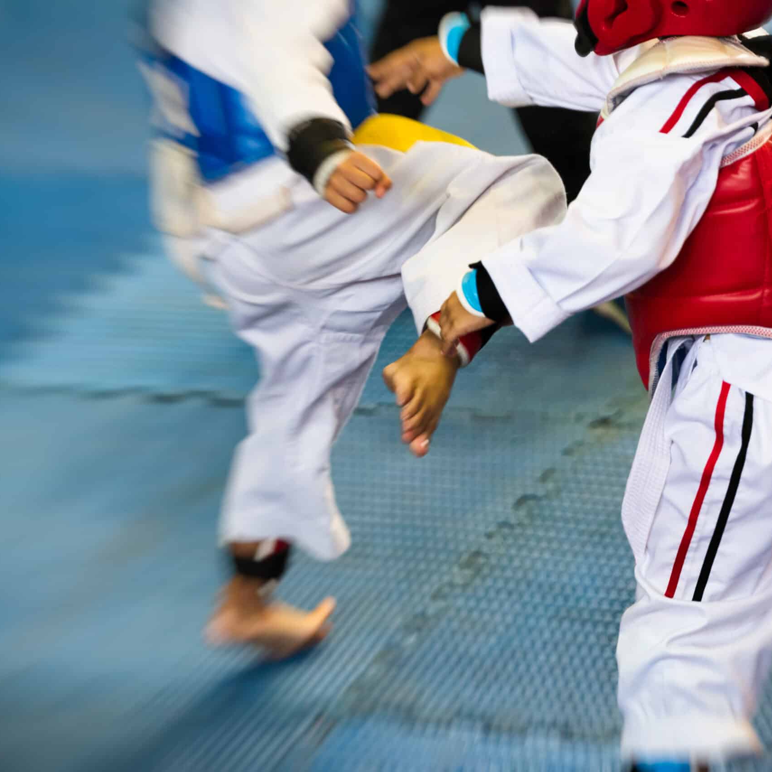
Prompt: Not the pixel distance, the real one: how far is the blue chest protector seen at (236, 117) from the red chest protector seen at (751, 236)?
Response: about 2.4 ft

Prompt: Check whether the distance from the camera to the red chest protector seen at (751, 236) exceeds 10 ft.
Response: no

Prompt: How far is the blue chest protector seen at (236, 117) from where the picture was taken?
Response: about 7.3 ft

